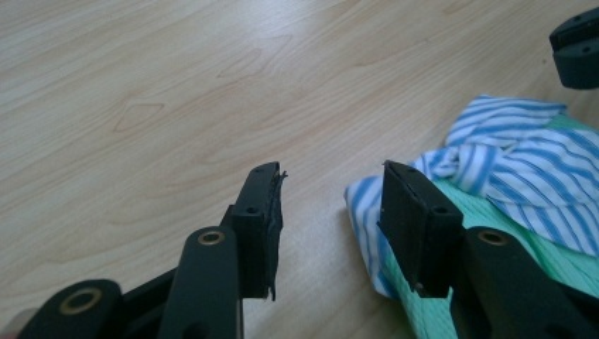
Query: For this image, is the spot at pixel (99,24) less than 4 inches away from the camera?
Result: nope
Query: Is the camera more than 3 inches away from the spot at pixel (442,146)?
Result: yep
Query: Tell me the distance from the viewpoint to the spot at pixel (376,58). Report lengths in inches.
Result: 8.1
